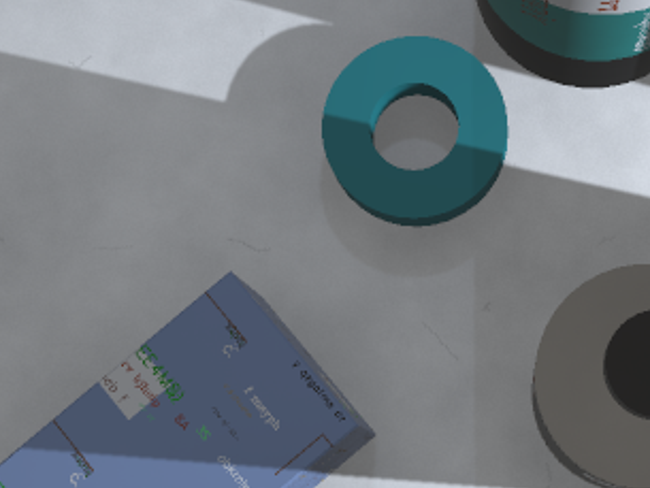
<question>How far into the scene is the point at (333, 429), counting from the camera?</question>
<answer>54.4 centimetres</answer>
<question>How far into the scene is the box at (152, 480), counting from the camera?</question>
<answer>54.8 centimetres</answer>
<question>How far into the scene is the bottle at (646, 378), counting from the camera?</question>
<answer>46.8 centimetres</answer>
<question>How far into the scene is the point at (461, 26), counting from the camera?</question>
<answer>63.5 centimetres</answer>
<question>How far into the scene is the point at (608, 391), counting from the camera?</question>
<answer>48.6 centimetres</answer>
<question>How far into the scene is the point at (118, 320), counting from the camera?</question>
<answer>63.2 centimetres</answer>
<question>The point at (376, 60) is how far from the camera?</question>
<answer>61.7 centimetres</answer>
